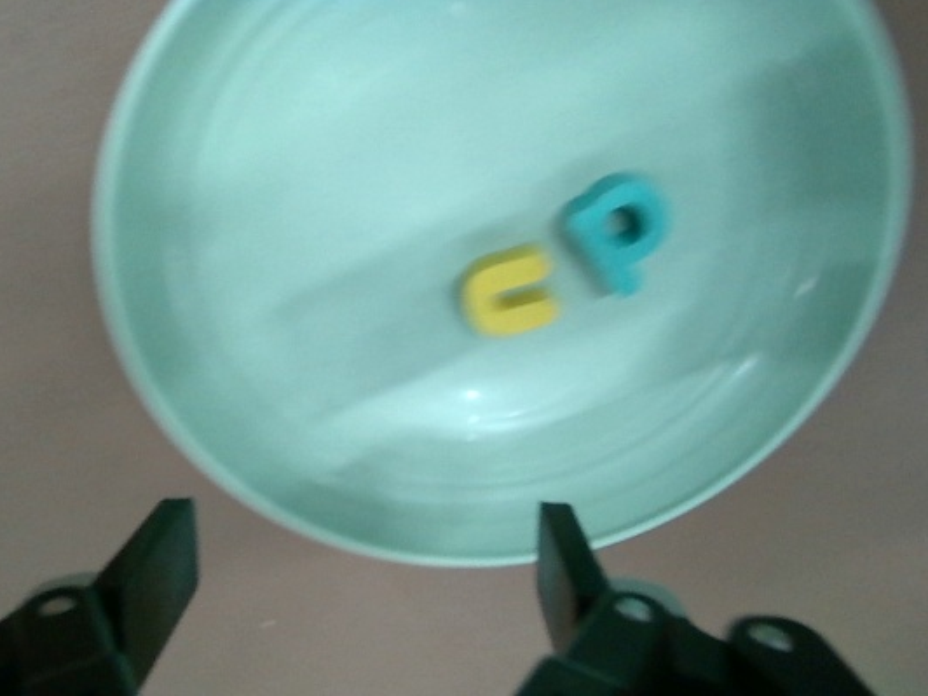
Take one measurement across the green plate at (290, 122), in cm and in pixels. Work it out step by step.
True size ≈ 19.4 cm
Opposite edges: (93, 212), (907, 212)
Apparent size = 907 - 93 = 814 px
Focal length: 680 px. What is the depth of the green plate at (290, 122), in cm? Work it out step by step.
Depth = focal length * true size / apparent size = 680 * 19.4 / 814 = 16.2 cm
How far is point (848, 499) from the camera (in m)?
0.240
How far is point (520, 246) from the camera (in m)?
0.188
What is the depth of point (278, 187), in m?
0.177
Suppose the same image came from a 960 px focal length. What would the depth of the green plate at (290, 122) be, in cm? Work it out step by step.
Depth = focal length * true size / apparent size = 960 * 19.4 / 814 = 22.9 cm
